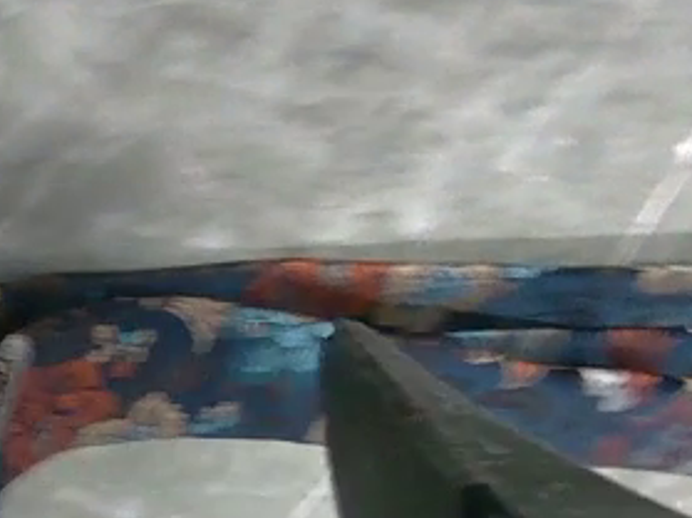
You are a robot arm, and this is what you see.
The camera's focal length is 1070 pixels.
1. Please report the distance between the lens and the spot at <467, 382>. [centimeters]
22.9 cm
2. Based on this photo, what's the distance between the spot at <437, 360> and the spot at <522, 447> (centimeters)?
12.6 cm
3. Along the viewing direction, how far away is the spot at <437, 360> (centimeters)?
22.7 cm
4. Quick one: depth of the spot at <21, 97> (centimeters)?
17.0 cm
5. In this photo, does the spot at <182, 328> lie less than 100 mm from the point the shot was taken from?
no
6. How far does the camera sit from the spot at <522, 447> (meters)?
0.102 m
